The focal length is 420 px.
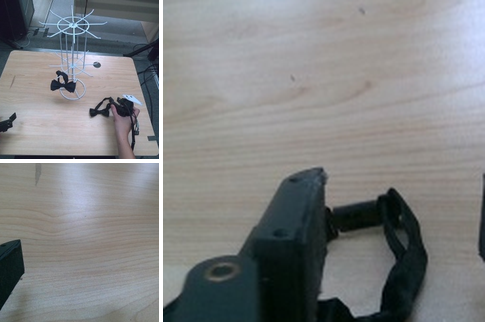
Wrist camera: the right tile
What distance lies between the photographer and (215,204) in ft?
0.58

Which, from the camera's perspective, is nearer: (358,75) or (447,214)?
(447,214)

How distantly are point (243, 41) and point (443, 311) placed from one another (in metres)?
0.19

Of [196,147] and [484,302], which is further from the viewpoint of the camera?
[196,147]

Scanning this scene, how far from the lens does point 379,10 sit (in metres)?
0.24

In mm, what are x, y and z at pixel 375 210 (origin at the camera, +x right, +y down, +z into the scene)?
(18, 17, 142)

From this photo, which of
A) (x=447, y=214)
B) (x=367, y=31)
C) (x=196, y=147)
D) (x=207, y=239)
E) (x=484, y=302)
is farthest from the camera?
(x=367, y=31)

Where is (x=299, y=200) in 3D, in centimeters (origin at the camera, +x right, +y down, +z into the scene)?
(-0.5, 0.8, 8.8)

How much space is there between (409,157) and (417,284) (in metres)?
0.06

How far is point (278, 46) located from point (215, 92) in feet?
0.14

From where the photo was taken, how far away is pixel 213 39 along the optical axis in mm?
264

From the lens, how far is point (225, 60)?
9.67 inches

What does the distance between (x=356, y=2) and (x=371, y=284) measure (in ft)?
0.57

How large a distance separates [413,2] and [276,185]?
0.442 ft

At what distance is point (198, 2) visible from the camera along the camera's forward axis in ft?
0.98

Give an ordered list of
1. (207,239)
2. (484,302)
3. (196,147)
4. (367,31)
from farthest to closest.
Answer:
1. (367,31)
2. (196,147)
3. (207,239)
4. (484,302)

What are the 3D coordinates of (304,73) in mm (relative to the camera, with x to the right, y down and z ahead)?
(-9, -45, 219)

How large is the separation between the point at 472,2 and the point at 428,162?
0.11 meters

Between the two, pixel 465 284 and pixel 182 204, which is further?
pixel 182 204

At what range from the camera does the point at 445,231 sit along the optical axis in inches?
5.54

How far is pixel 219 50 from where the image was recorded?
0.833ft

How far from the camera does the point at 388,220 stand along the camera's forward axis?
0.460 feet

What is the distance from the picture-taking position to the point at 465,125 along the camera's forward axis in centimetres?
16.8
